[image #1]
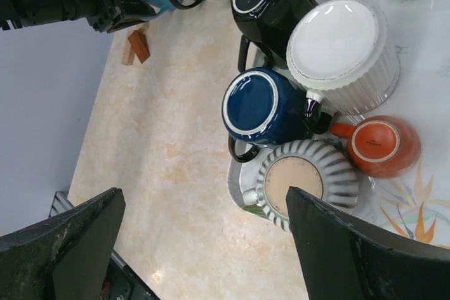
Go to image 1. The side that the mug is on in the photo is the right.
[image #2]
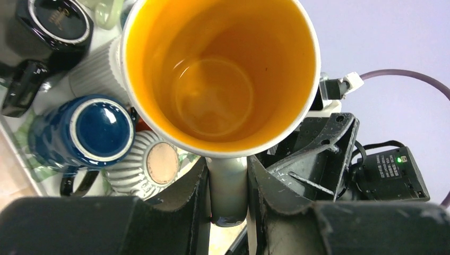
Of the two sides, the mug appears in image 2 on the left.
